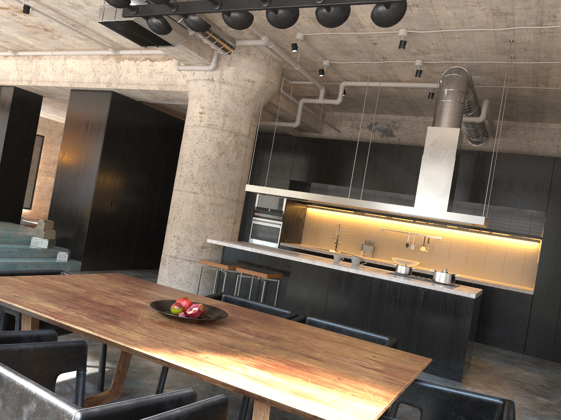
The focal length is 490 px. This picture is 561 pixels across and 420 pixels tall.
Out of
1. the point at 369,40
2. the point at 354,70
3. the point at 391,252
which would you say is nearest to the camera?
the point at 369,40

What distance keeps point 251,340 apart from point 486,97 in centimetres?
657

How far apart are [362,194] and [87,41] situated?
222 inches

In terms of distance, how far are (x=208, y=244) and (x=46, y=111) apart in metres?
8.37

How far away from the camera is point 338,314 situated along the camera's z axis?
19.0 ft

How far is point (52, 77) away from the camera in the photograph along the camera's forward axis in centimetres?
852

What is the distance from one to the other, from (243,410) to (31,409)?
1744 millimetres

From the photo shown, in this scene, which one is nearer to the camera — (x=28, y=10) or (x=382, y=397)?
(x=382, y=397)

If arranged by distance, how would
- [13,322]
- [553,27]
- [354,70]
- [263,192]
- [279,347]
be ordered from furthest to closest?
[354,70] > [263,192] > [553,27] > [13,322] > [279,347]

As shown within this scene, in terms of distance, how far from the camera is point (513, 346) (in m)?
7.38

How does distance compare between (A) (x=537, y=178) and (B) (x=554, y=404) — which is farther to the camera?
(A) (x=537, y=178)

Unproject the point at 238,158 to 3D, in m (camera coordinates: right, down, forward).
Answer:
(-0.61, -0.75, 7.02)

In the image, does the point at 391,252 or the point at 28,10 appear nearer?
the point at 28,10

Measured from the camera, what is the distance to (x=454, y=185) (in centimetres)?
585

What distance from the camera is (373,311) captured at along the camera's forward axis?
560 cm

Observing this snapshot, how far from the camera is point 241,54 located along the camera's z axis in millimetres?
6686

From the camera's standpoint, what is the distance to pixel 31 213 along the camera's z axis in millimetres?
16547

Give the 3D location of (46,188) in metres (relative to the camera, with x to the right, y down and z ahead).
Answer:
(-8.15, -0.73, 16.90)

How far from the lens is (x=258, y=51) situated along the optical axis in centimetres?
678

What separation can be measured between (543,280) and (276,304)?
4.07 metres

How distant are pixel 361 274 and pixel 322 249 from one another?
159 inches

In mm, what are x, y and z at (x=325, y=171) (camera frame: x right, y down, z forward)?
(838, -716, 9011)

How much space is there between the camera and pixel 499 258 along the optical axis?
848 centimetres
